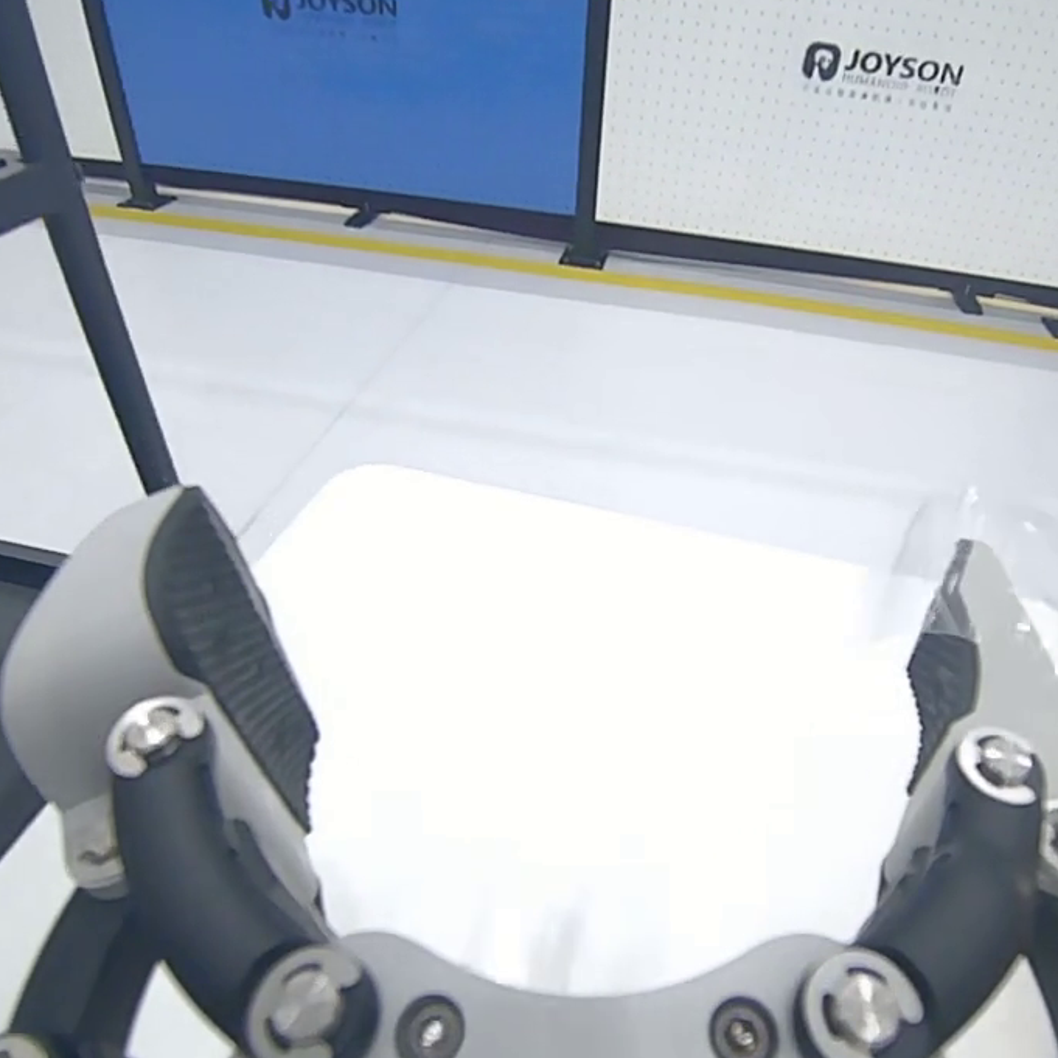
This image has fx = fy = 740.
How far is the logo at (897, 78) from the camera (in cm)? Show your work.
Physical size ~ 41.3 cm
Endpoints: (801, 64), (958, 88)
Size in the image = sqrt((958 - 801)**2 + (88 - 64)**2) = 159 px
Distance = focal length * physical size / size in the image = 740 * 41.3 / 159 = 192.2 cm
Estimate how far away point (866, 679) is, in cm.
34.9
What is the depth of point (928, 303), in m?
2.278
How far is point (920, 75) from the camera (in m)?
1.882
